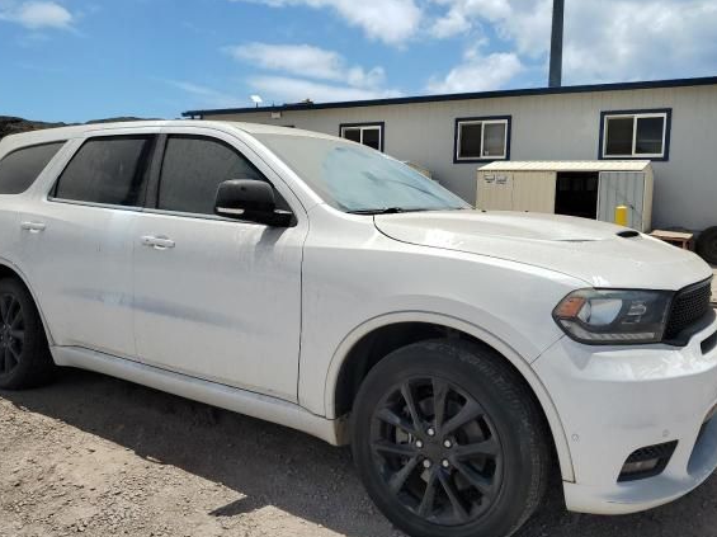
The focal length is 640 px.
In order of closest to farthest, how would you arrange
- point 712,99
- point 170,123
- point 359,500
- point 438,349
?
point 438,349, point 359,500, point 170,123, point 712,99

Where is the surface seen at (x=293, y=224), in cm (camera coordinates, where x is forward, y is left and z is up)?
(282, 29, 20)

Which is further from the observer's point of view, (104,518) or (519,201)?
(519,201)

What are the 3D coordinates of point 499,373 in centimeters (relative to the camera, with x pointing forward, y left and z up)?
(229, -50, -38)

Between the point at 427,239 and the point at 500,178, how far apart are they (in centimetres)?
1278

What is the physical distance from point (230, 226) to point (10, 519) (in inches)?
61.1

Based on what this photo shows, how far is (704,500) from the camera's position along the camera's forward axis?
2918mm

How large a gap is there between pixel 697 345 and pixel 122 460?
8.80 ft

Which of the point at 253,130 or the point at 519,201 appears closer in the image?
the point at 253,130

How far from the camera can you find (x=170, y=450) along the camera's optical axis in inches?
133

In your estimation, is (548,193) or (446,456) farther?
(548,193)

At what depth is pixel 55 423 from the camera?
12.1 feet

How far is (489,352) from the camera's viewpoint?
2364 mm

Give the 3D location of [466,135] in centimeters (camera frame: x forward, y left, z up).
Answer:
(1697, -287, 354)

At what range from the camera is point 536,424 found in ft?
7.36

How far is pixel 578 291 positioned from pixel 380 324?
76cm

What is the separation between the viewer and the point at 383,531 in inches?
104

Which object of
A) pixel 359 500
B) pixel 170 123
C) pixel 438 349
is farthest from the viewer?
pixel 170 123

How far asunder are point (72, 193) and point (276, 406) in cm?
196

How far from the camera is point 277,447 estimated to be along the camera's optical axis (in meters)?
3.43

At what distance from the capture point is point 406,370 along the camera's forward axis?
2.47 meters

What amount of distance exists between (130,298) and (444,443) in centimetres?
182

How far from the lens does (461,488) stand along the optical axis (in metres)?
2.45
